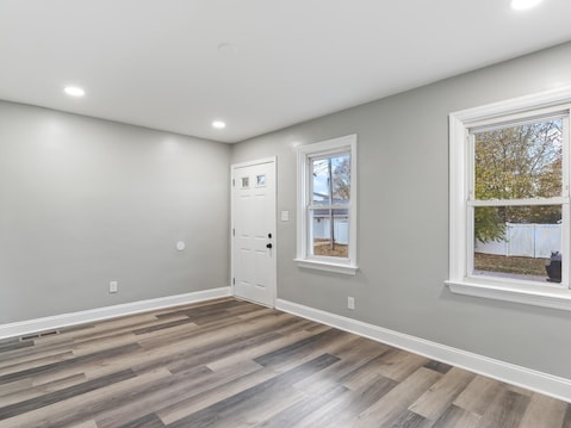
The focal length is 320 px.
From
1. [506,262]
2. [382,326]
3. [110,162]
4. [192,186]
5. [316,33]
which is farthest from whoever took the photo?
[192,186]

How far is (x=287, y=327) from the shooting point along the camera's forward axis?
373cm

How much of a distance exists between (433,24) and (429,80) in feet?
2.89

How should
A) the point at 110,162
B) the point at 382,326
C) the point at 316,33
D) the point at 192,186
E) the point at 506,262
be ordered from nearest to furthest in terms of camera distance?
the point at 316,33 < the point at 506,262 < the point at 382,326 < the point at 110,162 < the point at 192,186

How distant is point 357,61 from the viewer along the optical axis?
102 inches

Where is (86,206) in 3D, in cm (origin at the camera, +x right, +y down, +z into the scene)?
(-243, -9, 386)

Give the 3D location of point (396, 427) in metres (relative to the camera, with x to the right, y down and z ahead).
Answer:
(0.69, 1.32, 1.96)

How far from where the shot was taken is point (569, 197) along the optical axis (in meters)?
2.31

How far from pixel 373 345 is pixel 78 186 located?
3.81 meters

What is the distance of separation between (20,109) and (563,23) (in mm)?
4872

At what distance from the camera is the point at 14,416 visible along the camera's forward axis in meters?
2.02

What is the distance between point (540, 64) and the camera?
2392 millimetres

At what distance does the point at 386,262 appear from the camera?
328 cm

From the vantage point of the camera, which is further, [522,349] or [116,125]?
[116,125]

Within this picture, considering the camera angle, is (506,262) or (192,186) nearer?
(506,262)

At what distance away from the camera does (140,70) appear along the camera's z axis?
8.97 feet

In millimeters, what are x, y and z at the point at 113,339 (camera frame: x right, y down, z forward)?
(-1809, 1318, 3326)

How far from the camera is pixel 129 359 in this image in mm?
2863

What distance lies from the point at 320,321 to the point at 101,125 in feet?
12.0

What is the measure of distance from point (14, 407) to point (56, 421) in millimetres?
405

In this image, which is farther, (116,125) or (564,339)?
(116,125)

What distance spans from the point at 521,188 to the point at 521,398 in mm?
1559

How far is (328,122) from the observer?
12.7 ft
